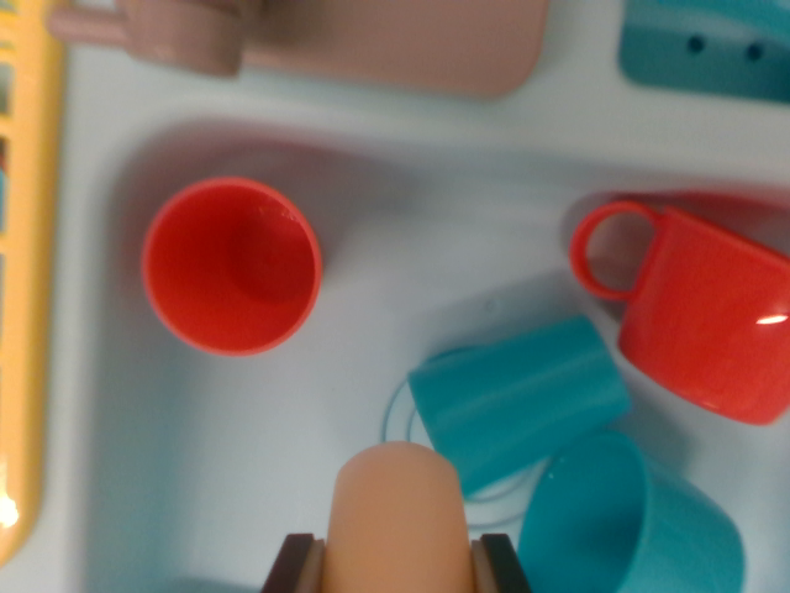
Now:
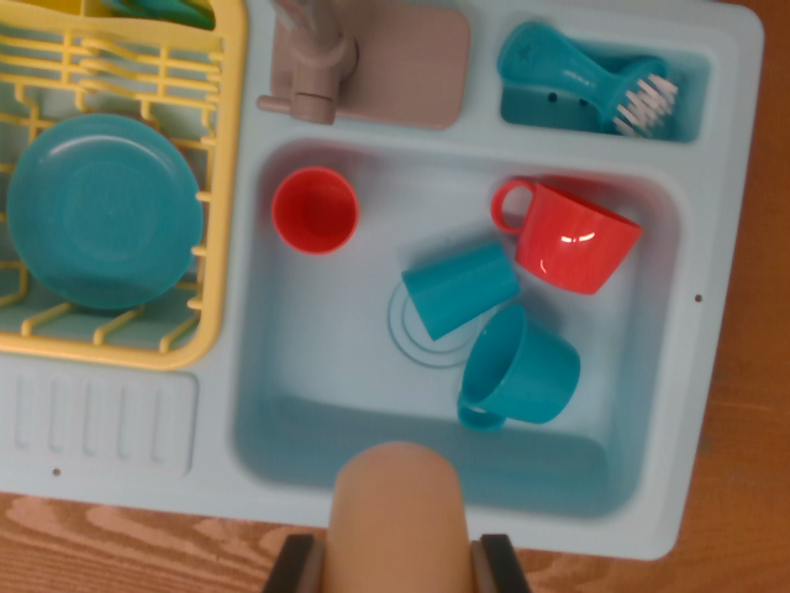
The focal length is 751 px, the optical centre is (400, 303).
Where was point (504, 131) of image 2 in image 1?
[624, 101]
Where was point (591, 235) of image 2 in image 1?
[782, 316]
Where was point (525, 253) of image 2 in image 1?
[639, 340]
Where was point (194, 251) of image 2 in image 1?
out of view
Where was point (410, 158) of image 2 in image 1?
[422, 162]
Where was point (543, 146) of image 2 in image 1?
[703, 134]
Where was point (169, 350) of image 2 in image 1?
out of view
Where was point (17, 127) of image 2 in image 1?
out of view
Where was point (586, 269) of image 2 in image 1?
[771, 379]
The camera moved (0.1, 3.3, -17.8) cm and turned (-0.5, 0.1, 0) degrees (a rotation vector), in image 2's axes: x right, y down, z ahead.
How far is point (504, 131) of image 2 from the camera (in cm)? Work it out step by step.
Match in image 1: (624, 101)
Lens distortion: small
Without the rotation = (624, 101) rotated by (0.5, -0.1, 0) degrees = (623, 94)
Disparity in x = 623 - 504 = 119 px
Pixels from centre = 623 - 400 = 223 px
Depth = (focal length * move right - pixels from centre * move ahead) / disparity = (751 * 0.1 - 223 * (-17.8)) / 119 = (75.1 - (-3969.4)) / 119 = 4044.5 / 119 = 34.0 cm
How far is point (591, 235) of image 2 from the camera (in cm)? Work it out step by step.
Match in image 1: (782, 316)
Lens distortion: small
Without the rotation = (782, 316) rotated by (0.5, -0.1, 0) degrees = (780, 309)
Disparity in x = 780 - 591 = 189 px
Pixels from centre = 780 - 400 = 380 px
Depth = (focal length * move right - pixels from centre * move ahead) / disparity = (751 * 0.1 - 380 * (-17.8)) / 189 = (75.1 - (-6764)) / 189 = 6839.1 / 189 = 36.2 cm
